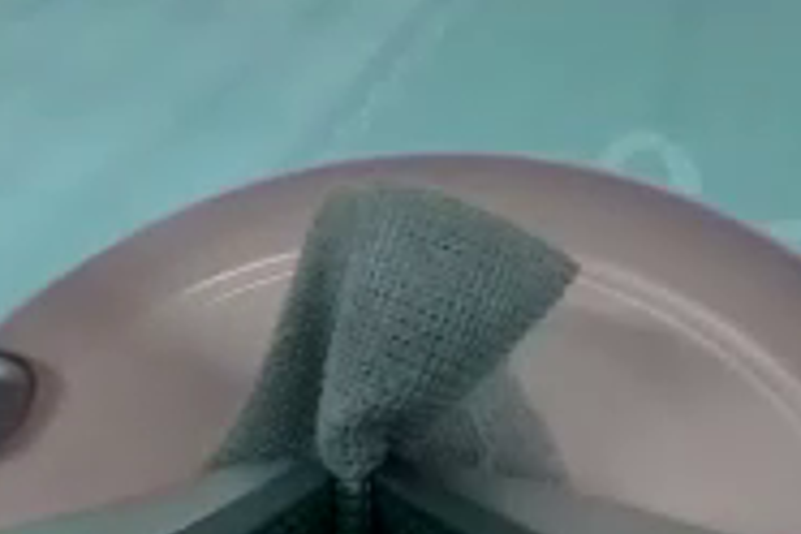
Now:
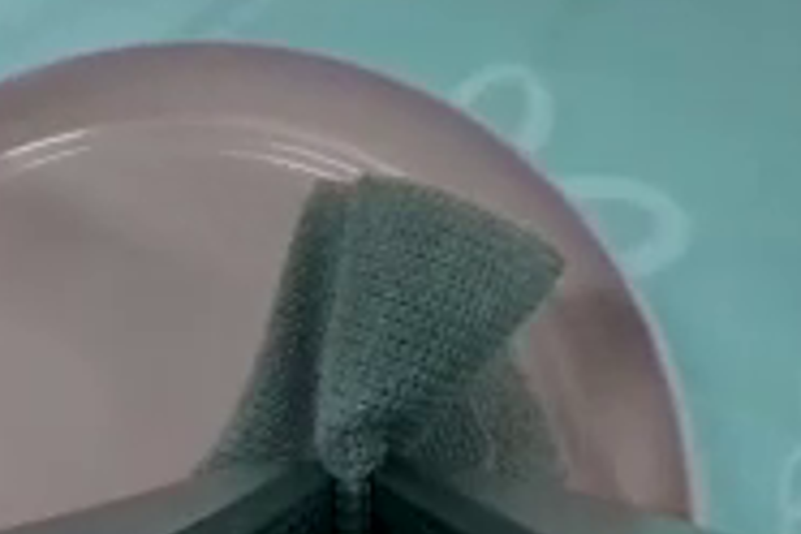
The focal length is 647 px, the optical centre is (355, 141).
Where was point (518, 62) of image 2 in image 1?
[648, 128]
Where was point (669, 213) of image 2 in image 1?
out of view
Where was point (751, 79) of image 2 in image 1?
out of view
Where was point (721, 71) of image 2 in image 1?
out of view
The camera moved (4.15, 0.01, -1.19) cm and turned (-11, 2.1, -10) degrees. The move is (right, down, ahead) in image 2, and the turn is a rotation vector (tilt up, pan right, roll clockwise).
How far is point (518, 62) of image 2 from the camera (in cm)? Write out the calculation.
Same point in image 1: (648, 128)
Lens distortion: too large to triangulate
Depth by eye ≈ 25.3 cm
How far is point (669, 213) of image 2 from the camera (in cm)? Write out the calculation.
Same point in image 1: out of view, so can't triangulate
Depth by eye ≈ 20.1 cm
